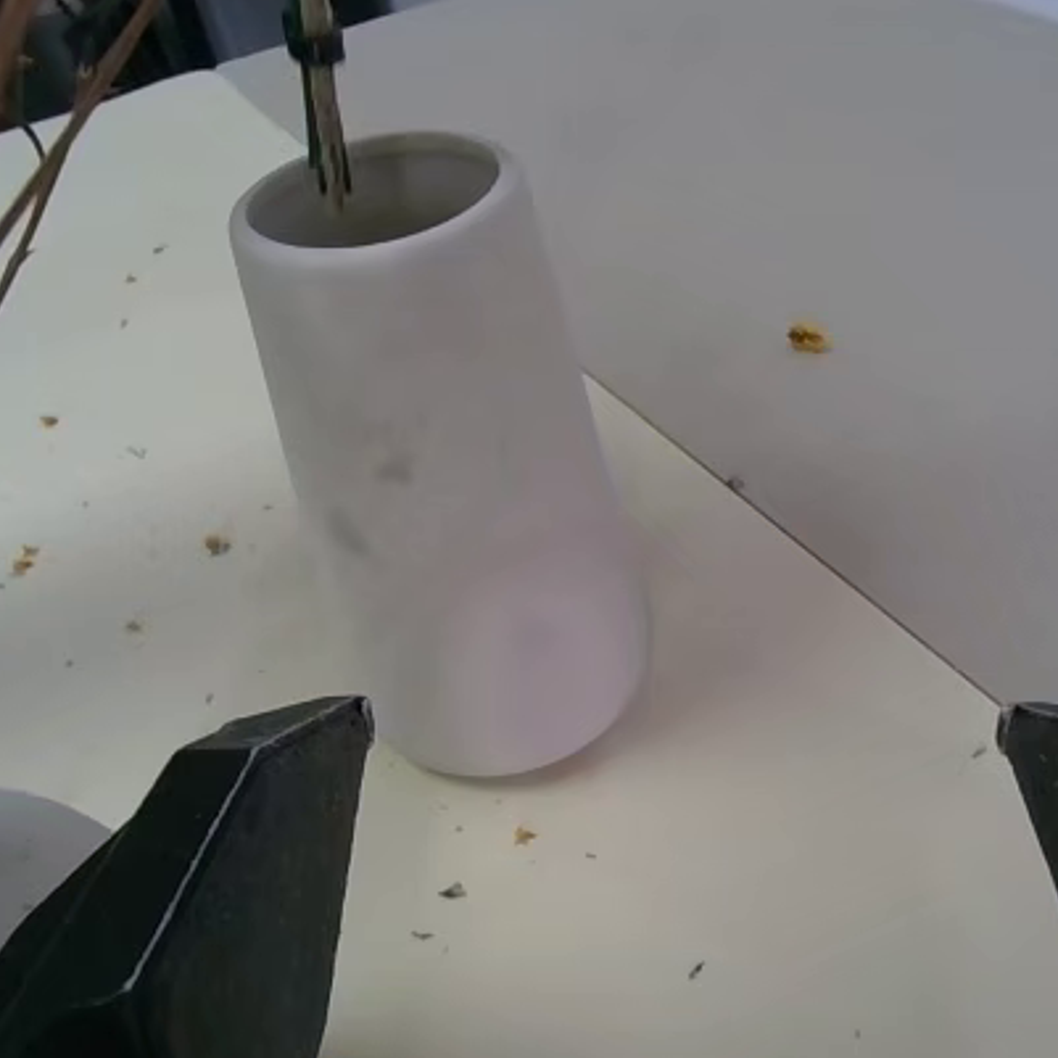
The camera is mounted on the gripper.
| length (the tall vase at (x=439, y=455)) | 147 millimeters. |
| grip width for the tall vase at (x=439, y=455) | 65 millimeters. |
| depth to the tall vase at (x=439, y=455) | 205 millimeters. |
